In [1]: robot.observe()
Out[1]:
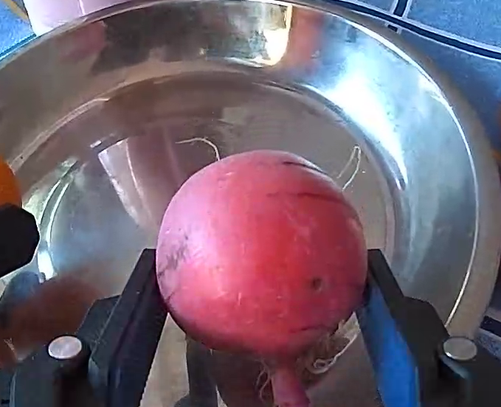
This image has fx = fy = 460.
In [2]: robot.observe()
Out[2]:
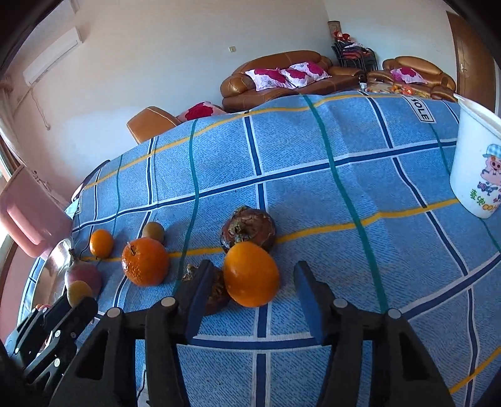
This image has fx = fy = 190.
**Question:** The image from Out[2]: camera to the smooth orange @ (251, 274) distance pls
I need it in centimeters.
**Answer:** around 10.7 centimetres

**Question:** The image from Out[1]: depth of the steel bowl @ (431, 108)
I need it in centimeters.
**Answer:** around 15.8 centimetres

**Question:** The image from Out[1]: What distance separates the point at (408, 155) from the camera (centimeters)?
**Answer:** around 16.7 centimetres

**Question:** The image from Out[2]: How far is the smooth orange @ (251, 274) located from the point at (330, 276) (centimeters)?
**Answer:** around 5.4 centimetres

